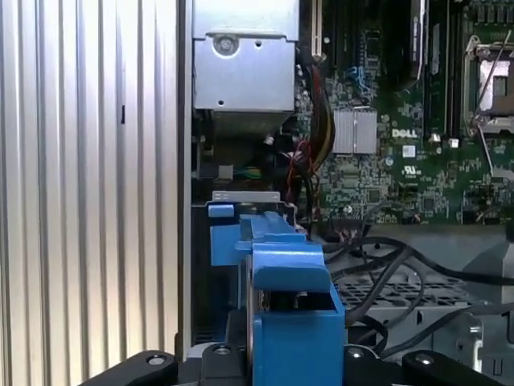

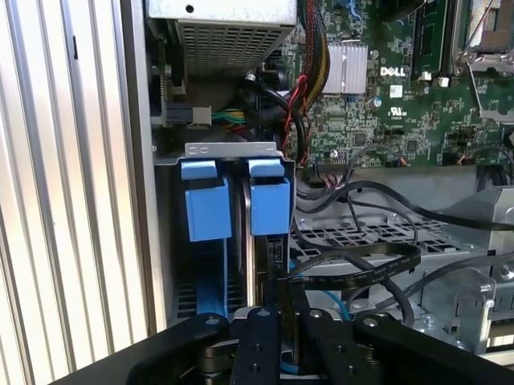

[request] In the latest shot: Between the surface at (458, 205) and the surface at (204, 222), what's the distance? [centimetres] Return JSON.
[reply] {"estimate_cm": 25.5}
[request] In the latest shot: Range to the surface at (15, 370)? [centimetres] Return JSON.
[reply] {"estimate_cm": 29.9}
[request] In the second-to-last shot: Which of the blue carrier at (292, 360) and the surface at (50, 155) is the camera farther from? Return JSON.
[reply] {"estimate": "surface at (50, 155)"}
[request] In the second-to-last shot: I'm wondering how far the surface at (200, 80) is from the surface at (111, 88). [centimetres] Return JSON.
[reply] {"estimate_cm": 19.3}
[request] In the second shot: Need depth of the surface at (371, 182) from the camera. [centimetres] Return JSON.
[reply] {"estimate_cm": 32.8}
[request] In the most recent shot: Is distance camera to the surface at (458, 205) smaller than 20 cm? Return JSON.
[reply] {"estimate": false}
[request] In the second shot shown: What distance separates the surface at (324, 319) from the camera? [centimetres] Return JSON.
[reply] {"estimate_cm": 10.4}
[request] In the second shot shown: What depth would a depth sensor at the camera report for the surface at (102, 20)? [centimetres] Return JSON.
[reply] {"estimate_cm": 26.7}
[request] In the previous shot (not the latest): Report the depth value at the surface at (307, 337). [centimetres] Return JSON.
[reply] {"estimate_cm": 10.1}
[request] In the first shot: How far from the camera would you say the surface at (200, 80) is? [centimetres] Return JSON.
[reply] {"estimate_cm": 24.3}
